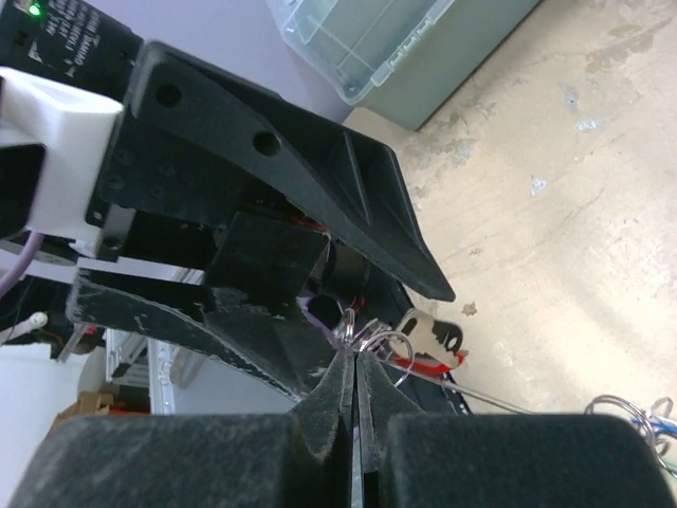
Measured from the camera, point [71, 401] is 2734 millimetres away.
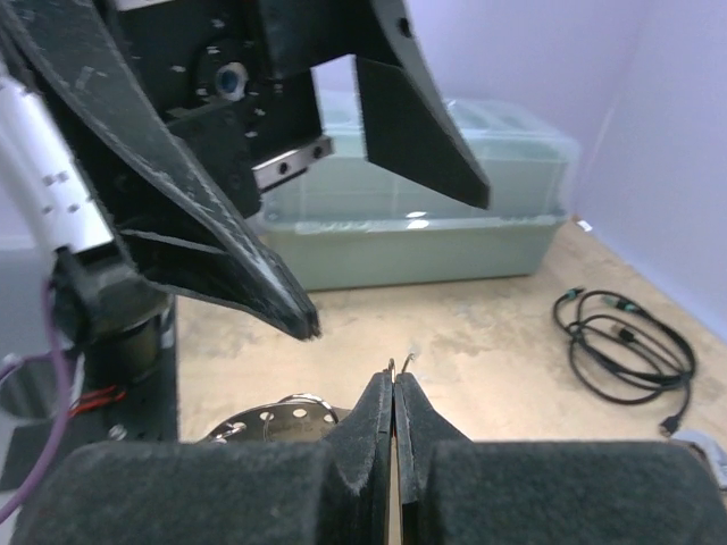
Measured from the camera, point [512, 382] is 551 millimetres away.
